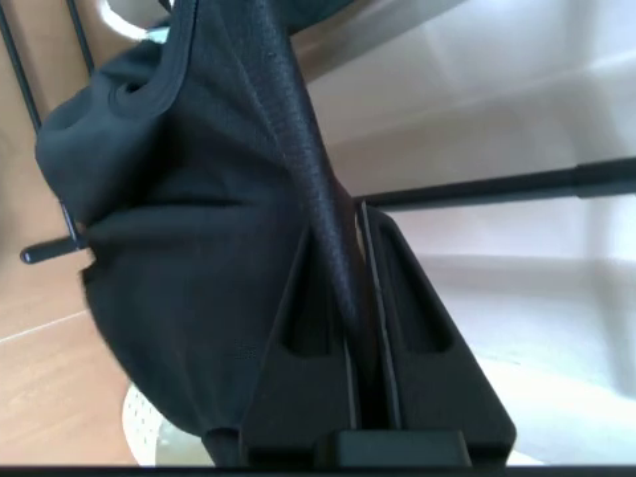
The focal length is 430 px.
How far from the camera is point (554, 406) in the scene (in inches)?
20.46

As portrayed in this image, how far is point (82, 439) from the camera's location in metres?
1.06

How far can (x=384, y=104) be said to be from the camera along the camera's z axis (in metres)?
0.56

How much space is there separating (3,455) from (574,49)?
4.223ft

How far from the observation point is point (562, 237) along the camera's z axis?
46.0 centimetres

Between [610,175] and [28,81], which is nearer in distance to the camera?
[610,175]

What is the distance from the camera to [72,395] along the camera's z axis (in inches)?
40.96

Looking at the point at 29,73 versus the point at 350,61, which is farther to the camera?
the point at 29,73

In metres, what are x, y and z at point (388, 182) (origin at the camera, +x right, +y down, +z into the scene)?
(0.098, -0.078, 0.596)

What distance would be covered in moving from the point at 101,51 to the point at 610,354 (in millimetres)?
1222

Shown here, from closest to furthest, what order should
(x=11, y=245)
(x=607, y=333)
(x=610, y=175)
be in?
(x=610, y=175) → (x=607, y=333) → (x=11, y=245)

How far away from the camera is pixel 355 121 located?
0.61 metres

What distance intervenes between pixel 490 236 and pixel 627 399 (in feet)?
0.73

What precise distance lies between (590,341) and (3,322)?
1125mm

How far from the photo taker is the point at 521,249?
502mm

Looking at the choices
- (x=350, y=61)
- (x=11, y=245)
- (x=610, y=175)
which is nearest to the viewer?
(x=610, y=175)

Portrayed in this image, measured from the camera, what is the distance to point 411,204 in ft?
1.19

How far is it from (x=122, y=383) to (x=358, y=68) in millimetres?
1000

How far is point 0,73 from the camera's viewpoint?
3.098 ft

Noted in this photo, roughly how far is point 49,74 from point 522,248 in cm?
108.8

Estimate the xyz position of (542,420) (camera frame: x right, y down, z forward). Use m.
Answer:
(0.287, 0.233, 0.539)

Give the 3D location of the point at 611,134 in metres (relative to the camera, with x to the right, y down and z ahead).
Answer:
(0.258, -0.091, 0.371)

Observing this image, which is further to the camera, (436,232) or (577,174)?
(436,232)
